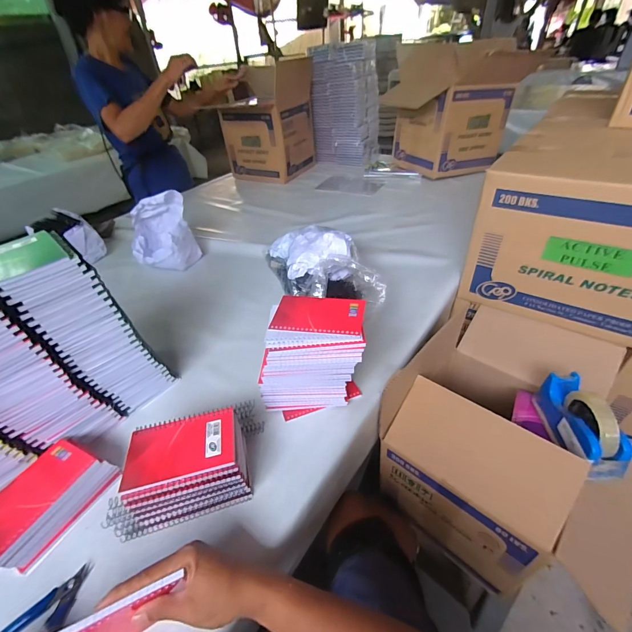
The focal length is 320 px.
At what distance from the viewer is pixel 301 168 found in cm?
147.4

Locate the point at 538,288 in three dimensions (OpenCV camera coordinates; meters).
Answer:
(0.457, -0.056, 0.666)

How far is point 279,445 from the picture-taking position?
47.4cm

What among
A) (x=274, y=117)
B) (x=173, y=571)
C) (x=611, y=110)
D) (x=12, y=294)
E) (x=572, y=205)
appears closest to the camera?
(x=173, y=571)

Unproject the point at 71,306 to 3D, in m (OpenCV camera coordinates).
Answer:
(-0.314, -0.012, 0.417)

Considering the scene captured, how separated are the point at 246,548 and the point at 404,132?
1.43 metres

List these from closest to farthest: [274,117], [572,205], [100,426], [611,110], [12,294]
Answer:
[12,294] < [100,426] < [572,205] < [611,110] < [274,117]

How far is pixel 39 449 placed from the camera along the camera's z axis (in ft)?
1.45

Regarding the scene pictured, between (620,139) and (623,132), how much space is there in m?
0.01

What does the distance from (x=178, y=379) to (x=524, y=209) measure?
0.71 m

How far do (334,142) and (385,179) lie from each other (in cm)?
32.7

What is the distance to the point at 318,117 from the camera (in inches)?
56.97

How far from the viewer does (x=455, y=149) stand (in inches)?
47.15

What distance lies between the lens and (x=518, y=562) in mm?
520

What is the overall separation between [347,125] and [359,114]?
0.06 m

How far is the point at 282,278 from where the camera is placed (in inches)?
29.40

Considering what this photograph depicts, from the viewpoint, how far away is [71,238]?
929 millimetres

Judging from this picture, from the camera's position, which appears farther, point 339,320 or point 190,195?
point 190,195

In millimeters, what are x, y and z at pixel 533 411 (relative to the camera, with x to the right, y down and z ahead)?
(416, 183, 622)

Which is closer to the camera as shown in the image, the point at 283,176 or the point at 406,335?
the point at 406,335

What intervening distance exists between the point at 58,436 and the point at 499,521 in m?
0.66

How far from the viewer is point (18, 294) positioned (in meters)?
0.37

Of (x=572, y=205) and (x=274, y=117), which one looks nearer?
(x=572, y=205)
